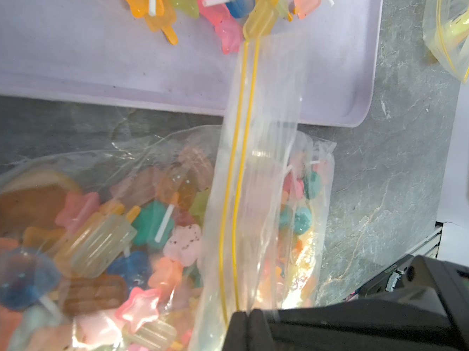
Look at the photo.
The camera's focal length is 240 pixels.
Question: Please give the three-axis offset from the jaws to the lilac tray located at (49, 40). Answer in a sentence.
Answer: That's 7.7cm to the left, 9.6cm up and 4.9cm forward.

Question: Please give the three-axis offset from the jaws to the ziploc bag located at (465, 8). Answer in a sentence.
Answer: That's 27.6cm to the right, 14.4cm up and 29.1cm forward.

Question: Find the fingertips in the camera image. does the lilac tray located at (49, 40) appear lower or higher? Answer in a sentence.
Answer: The lilac tray located at (49, 40) is higher in the camera image.

